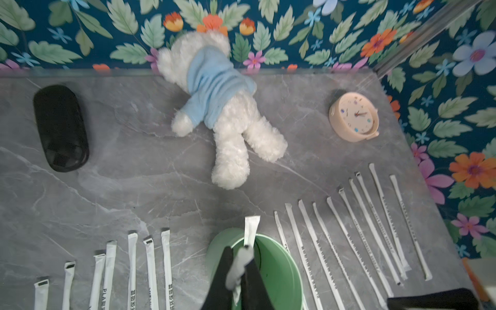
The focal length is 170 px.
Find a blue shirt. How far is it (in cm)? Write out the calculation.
Pixel: (214, 80)
Opposite edges: (181, 110), (233, 65)
Size in pixels = √((233 - 181)² + (110 - 65)²) = 69 px
Real size ≈ 12.7 cm
Distance from the camera = focal length · real size / size in pixels = 170 · 12.7 / 69 = 31.3 cm
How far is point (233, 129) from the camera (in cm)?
32.1
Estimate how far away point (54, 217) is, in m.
0.29
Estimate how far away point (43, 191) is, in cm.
29.7
